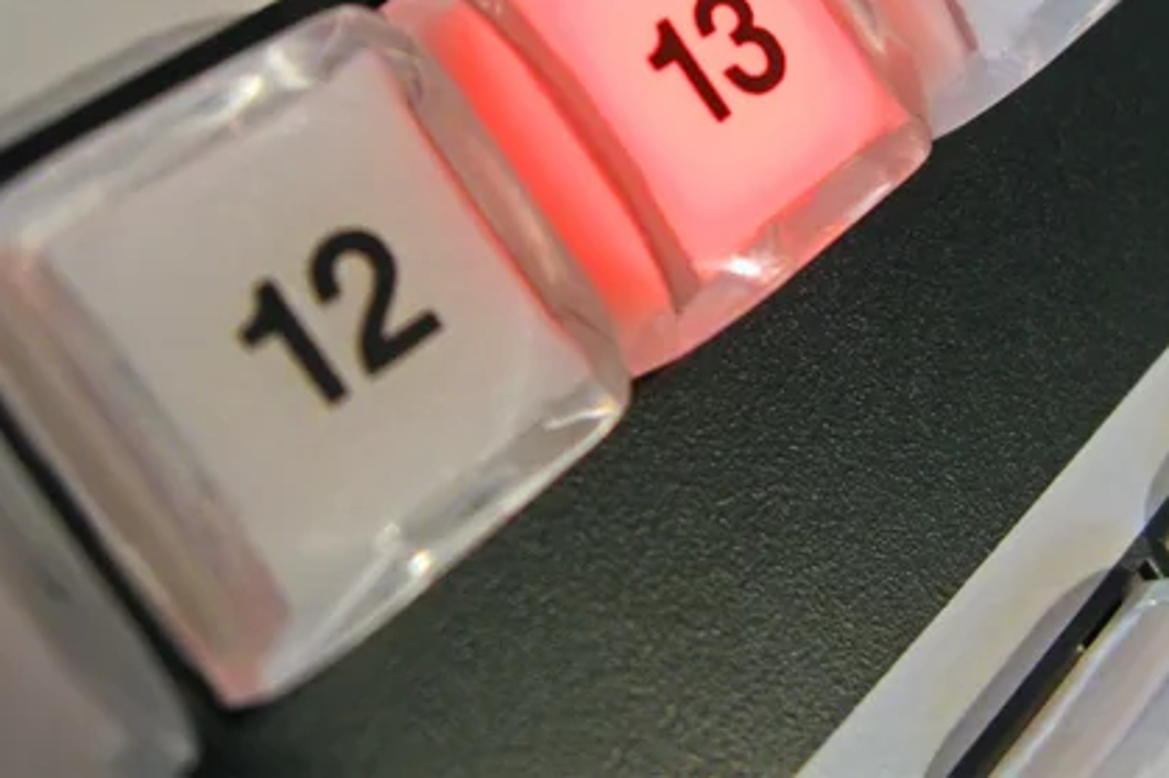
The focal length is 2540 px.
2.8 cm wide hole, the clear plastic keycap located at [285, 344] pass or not Yes
